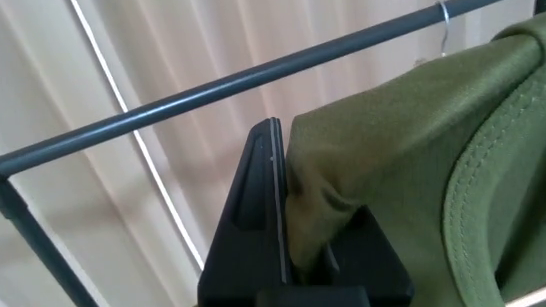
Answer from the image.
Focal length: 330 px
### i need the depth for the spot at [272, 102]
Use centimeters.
59.5 cm

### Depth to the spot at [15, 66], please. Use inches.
17.5 in

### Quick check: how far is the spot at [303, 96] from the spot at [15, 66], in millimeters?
455 mm

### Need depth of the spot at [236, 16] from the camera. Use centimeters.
51.0 cm

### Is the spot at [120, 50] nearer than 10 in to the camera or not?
no

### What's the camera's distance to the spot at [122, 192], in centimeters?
57.8 cm

